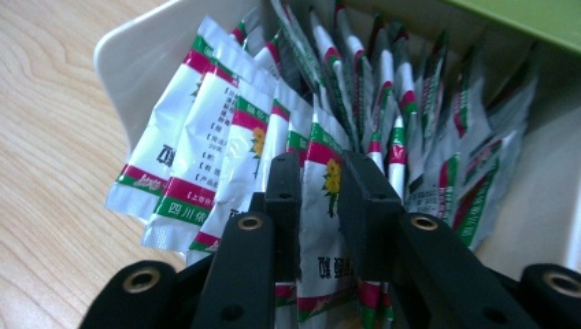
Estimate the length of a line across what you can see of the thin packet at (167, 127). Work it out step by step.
True size ≈ 8.2 cm
Opposite edges: (125, 213), (218, 25)
Apparent size = √((218 − 125)² + (213 − 25)²) = 210 px
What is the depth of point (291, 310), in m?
0.100
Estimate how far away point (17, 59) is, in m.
0.239
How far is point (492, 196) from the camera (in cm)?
10.7
